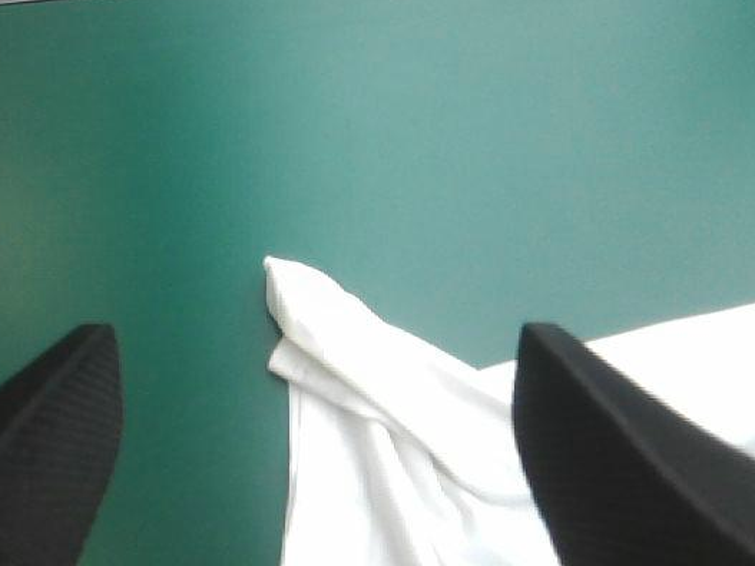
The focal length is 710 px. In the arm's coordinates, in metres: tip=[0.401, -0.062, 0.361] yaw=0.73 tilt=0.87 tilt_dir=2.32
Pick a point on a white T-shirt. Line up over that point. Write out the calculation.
White T-shirt: pixel (409, 479)
Spot straight below the gripper: (334, 514)
Error right in the picture ≈ 0.039 m
Error up in the picture ≈ 0.015 m
Picture right, in the arm's axes = (cos(yaw), sin(yaw)) = (cos(0.73), sin(0.73)) = (0.745, 0.667)
Picture up, in the arm's axes = (-sin(yaw), cos(yaw)) = (-0.667, 0.745)
Move = error right × picture right + error up × picture up = 0.039 × (0.745, 0.667) + 0.015 × (-0.667, 0.745) = (0.019, 0.037) m
New position = tip + move = (0.401, -0.062) + (0.019, 0.037) = (0.420, -0.025) m
Length of the move = √(0.019² + 0.037²) = 0.042 m
Lined up to begin with (within 0.02 m)? 0.042 ≥ 0.02, so no
